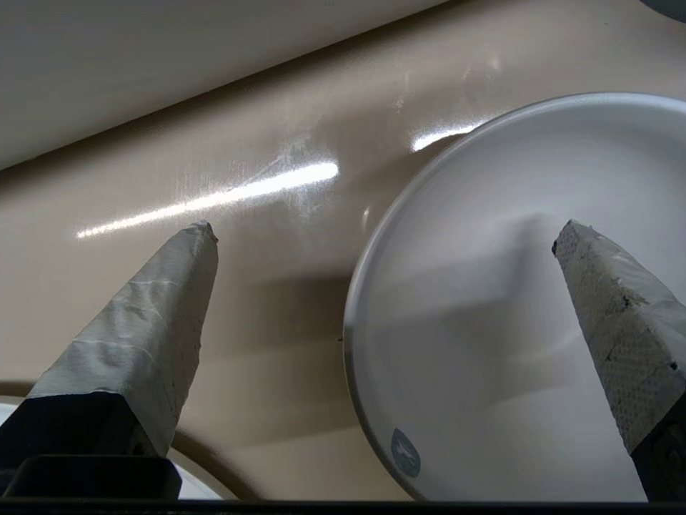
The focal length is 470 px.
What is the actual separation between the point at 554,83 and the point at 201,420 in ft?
0.612

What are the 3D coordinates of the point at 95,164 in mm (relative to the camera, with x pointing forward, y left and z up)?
(176, 93, 35)

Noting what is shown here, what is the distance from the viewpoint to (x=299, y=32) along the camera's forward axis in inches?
5.47

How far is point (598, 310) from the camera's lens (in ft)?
0.329

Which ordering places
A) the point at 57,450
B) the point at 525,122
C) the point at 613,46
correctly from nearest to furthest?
the point at 57,450
the point at 525,122
the point at 613,46

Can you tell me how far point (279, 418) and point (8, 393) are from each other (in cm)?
11.2

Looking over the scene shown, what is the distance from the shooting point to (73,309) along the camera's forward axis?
0.186m

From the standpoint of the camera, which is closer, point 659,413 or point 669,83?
point 659,413

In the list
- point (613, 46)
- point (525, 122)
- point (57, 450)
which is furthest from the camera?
point (613, 46)

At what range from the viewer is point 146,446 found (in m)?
0.081

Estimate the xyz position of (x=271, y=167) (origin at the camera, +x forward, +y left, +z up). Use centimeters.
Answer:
(17.3, 2.6, 3.3)

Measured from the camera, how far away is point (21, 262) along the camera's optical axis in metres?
0.184

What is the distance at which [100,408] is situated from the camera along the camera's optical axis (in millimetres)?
72

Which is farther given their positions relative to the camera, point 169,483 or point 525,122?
point 525,122

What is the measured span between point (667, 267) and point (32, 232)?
0.223 m

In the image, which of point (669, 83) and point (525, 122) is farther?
point (669, 83)

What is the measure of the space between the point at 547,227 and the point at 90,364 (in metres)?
0.141

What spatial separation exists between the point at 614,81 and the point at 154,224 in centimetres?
17.6

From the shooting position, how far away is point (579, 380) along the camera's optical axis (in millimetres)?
163

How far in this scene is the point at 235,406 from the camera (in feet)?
0.620

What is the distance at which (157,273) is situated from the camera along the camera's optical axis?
0.339 feet

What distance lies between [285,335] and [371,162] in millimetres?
74

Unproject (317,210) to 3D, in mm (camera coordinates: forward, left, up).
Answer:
(175, 9, 17)
